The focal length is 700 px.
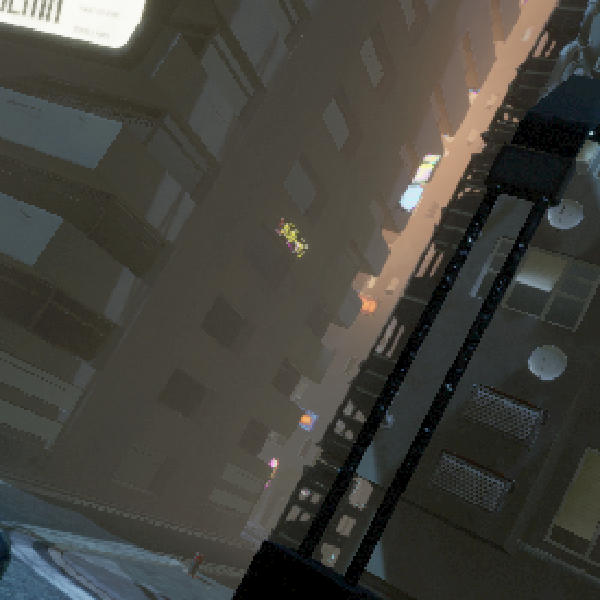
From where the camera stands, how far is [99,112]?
880 inches

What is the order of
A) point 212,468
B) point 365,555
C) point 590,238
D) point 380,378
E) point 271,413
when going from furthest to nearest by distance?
point 271,413 → point 212,468 → point 380,378 → point 590,238 → point 365,555

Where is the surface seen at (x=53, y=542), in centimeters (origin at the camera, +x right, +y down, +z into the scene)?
(-509, 509, 1433)

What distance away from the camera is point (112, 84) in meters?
21.8

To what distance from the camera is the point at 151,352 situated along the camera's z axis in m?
23.0

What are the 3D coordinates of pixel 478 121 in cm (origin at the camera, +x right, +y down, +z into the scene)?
(1251, -1204, 4935)

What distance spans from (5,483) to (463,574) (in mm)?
11627

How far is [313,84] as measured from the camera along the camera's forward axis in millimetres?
25651

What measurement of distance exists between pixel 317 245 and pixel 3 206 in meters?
12.7

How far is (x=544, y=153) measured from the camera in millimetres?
4368

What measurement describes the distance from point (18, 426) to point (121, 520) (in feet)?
13.1

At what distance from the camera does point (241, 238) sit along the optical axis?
24991mm

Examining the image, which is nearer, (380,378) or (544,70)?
(380,378)

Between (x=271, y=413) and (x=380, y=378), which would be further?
(x=271, y=413)

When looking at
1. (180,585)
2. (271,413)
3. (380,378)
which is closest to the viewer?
(380,378)

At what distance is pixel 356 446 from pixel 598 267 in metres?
9.91

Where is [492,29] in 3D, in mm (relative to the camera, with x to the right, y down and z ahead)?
(10084, -13752, 37596)

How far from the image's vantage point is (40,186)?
861 inches

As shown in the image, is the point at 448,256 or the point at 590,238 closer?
the point at 590,238

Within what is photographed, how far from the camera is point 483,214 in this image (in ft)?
14.3

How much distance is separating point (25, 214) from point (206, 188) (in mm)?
5787

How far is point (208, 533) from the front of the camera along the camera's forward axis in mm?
27275

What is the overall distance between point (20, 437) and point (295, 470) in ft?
83.4
